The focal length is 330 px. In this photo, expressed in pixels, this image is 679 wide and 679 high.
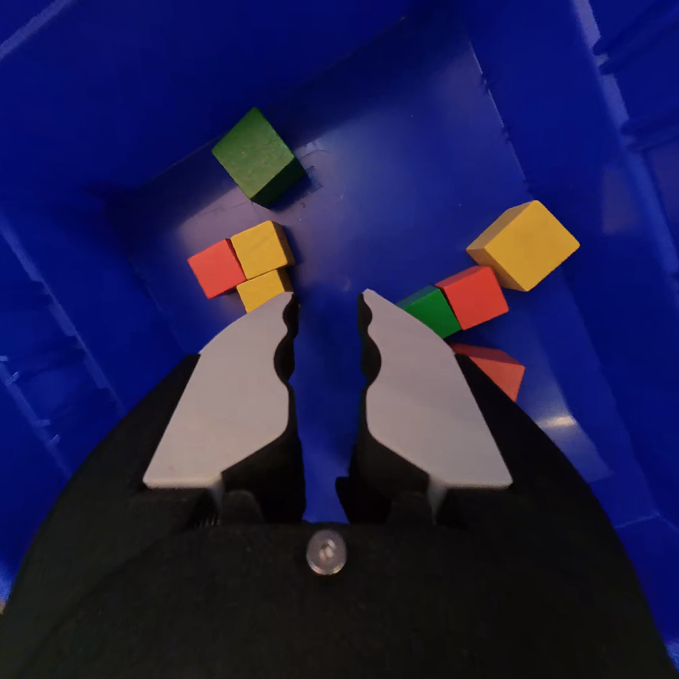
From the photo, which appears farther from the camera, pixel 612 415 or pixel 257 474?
pixel 612 415

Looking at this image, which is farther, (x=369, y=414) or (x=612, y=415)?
(x=612, y=415)

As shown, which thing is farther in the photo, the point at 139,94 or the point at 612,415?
the point at 612,415

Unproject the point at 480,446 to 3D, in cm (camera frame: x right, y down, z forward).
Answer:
(2.9, 2.2, 7.0)

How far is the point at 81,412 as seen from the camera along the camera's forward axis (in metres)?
0.117

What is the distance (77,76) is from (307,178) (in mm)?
85

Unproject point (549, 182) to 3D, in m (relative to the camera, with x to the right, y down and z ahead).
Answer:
(0.082, -0.062, 0.131)

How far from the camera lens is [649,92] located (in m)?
0.085

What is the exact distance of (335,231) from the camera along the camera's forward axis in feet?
0.507

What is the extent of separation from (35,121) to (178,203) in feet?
0.195

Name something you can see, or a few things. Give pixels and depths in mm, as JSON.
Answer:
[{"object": "red cube", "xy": [215, 267], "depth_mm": 144}, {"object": "large green cube", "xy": [256, 156], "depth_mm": 126}, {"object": "blue box", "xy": [574, 107], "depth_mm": 105}, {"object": "large yellow cube", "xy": [524, 244], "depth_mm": 127}]

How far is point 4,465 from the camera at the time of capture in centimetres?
9.4

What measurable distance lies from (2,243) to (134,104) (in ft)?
0.223

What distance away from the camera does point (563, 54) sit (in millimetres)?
99

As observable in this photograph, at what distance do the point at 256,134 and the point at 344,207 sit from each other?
0.048 m

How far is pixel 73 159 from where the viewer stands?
0.398 ft

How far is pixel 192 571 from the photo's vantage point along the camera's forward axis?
1.88 inches

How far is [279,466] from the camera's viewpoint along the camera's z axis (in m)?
0.073
